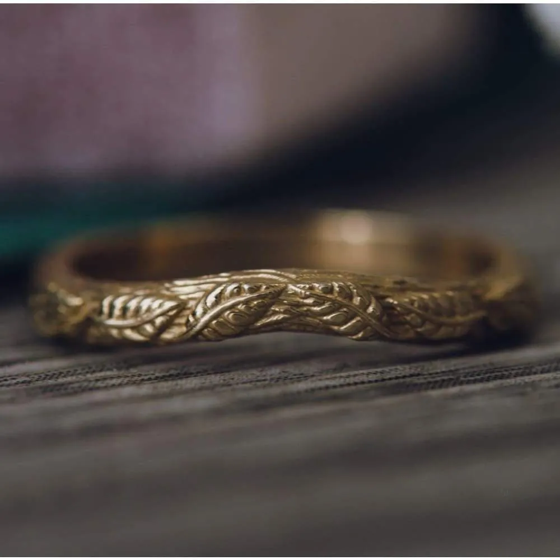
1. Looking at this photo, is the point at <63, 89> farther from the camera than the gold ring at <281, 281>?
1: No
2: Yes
2
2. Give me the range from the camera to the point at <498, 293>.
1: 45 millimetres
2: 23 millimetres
1
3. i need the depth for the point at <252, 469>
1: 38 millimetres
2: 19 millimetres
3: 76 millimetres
1
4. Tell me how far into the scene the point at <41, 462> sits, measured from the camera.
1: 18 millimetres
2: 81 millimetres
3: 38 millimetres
3
